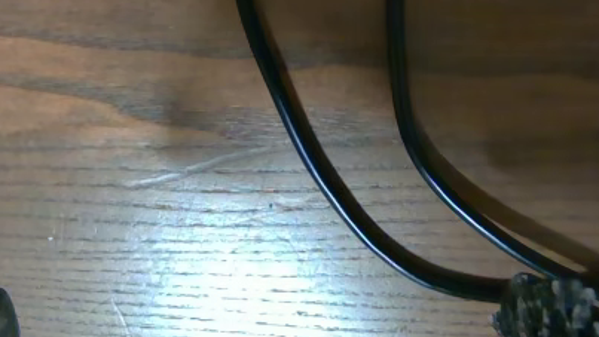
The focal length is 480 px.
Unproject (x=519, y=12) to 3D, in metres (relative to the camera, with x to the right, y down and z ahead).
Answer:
(0.053, -0.038, 0.123)

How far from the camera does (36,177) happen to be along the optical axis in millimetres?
143

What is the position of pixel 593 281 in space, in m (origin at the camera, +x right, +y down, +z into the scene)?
(0.078, 0.030, 0.138)

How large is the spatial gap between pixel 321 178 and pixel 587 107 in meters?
0.068

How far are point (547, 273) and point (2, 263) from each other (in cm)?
16.6

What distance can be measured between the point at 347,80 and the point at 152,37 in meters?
0.055

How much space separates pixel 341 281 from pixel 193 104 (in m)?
0.067

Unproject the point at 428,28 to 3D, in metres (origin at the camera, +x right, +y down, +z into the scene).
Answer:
(0.032, -0.035, 0.126)

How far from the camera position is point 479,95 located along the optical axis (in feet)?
0.423

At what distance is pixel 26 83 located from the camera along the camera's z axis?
0.136 meters

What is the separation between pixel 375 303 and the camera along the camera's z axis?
0.477 feet

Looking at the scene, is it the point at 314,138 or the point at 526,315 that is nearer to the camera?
the point at 526,315

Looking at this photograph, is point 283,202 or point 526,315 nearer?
point 526,315

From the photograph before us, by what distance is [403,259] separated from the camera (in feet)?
0.463

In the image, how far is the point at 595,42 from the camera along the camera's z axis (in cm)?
12.4

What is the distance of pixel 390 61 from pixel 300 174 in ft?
0.126

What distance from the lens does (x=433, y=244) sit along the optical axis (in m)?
0.140

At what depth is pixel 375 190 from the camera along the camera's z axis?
0.449ft

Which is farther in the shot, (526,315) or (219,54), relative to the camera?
(219,54)

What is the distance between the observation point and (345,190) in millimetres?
137

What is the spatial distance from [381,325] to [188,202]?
6.8 centimetres
